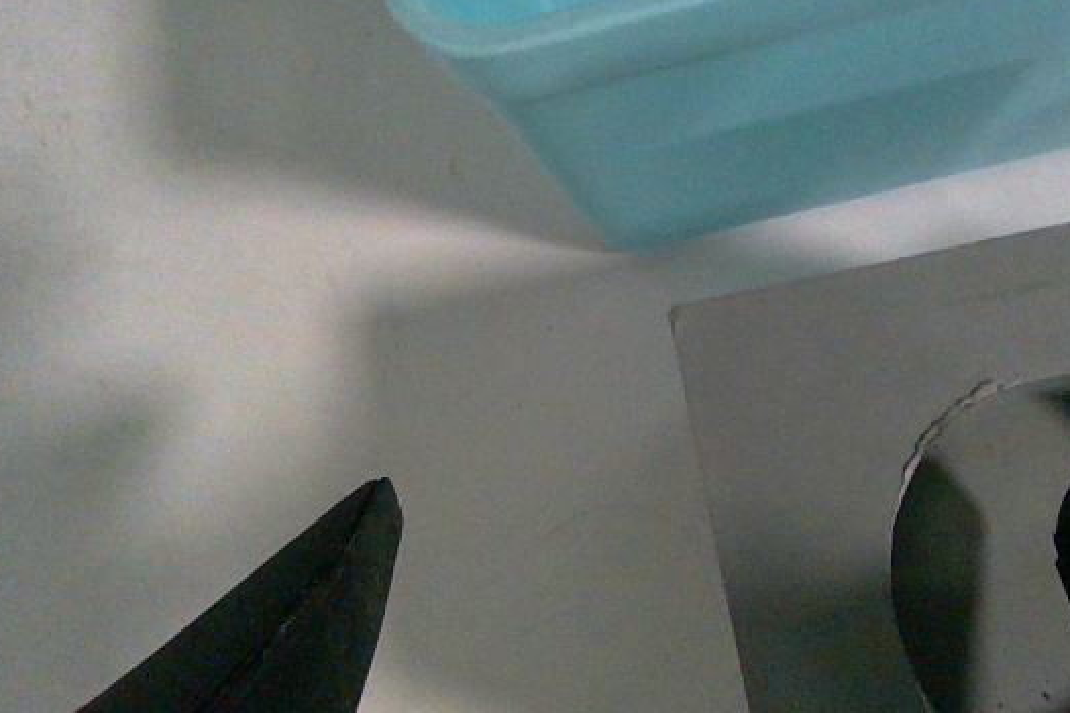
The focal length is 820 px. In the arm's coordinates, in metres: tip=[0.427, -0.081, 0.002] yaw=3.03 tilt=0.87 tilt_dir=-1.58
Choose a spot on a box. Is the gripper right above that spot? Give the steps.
Box: at (730, 19)
Where the gripper would land: (708, 489)
Offset right in the image ≈ 0.003 m
Offset up in the image ≈ 0.053 m
Image right, in the arm's axes = (cos(yaw), sin(yaw)) = (cos(3.03), sin(3.03)) = (-0.994, 0.111)
Image up, in the arm's axes = (-sin(yaw), cos(yaw)) = (-0.111, -0.994)
Move = offset right · image right + offset up · image up = 0.003 · (-0.994, 0.111) + 0.053 · (-0.111, -0.994) = (-0.009, -0.052) m
New position = tip + move = (0.427, -0.081) + (-0.009, -0.052) = (0.418, -0.133) m
Distance to move = √((-0.009)² + (-0.052)²) = 0.053 m
Lined up (within 0.02 m)? 0.053 ≥ 0.02, so no
